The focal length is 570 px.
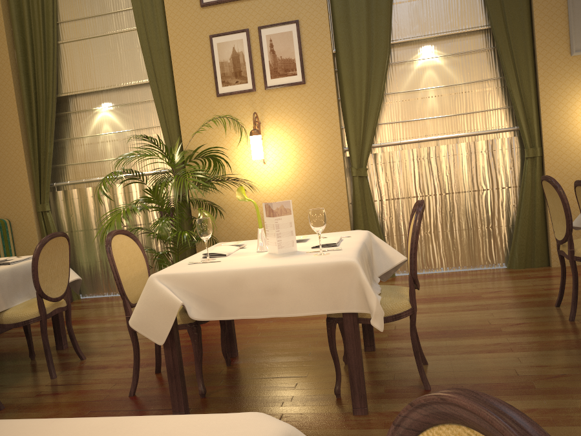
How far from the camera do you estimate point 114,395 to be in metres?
3.32

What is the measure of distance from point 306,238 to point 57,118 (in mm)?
4193

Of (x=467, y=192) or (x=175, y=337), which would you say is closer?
(x=175, y=337)

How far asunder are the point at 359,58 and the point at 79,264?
3.84 m

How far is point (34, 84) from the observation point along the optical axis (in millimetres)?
6221

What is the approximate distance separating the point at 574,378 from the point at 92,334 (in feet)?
12.0

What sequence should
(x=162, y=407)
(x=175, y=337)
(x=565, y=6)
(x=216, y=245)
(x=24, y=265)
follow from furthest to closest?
(x=565, y=6), (x=24, y=265), (x=216, y=245), (x=162, y=407), (x=175, y=337)

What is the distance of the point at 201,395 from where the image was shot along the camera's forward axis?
3.13 m

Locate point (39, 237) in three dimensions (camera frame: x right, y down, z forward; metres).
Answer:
(-2.86, 0.22, 6.46)

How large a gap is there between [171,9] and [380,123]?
7.96 ft

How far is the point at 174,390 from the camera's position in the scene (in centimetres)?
288

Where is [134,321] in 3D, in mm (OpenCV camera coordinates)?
(-769, 512, 2805)

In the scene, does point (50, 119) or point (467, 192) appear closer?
point (467, 192)

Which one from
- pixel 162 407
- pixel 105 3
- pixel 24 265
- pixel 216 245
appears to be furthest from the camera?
pixel 105 3

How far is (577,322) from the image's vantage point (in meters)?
3.74

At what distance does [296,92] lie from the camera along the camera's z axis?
5710 millimetres

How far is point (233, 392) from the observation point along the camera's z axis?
10.4 ft

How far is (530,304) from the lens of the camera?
4275 mm

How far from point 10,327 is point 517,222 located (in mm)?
4440

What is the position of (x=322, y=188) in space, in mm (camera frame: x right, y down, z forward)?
(317, -295, 5761)

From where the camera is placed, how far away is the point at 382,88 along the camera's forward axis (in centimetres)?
556

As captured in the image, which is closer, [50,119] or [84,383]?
[84,383]

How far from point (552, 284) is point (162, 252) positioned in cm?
355
